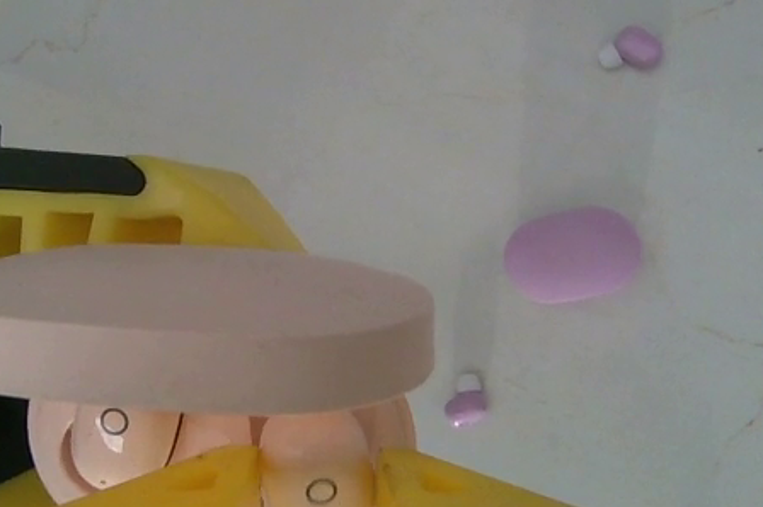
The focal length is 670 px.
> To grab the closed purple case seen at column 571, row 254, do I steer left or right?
right
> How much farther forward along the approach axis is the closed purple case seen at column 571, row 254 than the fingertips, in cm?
19.9 centimeters
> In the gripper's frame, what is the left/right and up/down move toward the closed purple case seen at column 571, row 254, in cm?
11.6 centimeters to the right, 7.0 centimeters down
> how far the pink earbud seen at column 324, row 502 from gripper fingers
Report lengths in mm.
6 millimeters
